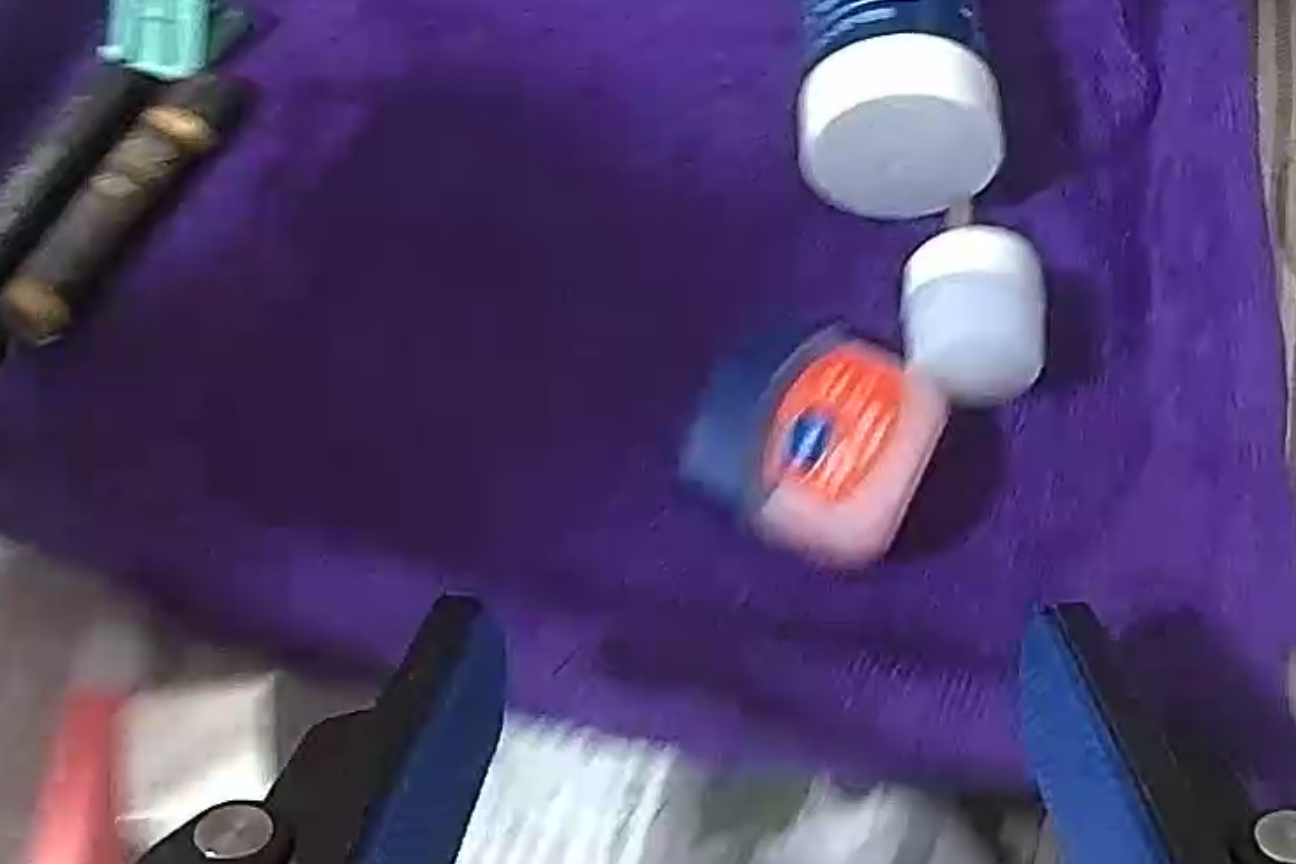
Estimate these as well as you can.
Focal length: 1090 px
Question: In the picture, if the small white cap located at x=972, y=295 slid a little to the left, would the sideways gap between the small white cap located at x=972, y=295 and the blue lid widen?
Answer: no

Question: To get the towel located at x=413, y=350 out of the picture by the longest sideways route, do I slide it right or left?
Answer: right

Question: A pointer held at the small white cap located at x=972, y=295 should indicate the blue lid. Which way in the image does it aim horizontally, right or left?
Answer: left

